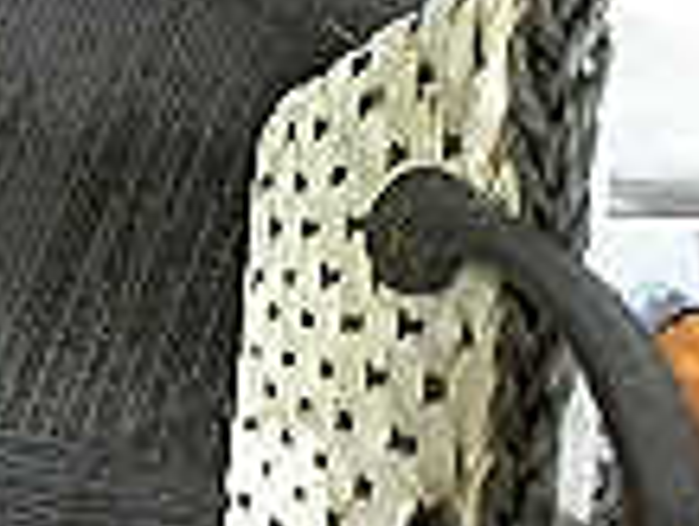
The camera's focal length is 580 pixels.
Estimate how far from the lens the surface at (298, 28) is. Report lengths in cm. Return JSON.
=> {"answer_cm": 29.1}
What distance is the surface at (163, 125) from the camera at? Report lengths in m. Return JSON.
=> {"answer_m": 0.260}
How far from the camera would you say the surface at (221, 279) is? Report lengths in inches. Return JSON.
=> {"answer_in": 10.5}
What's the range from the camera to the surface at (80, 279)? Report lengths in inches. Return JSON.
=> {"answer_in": 9.5}
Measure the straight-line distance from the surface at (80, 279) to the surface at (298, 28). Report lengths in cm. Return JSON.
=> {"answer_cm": 15.6}
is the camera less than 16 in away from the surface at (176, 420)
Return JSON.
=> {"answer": true}
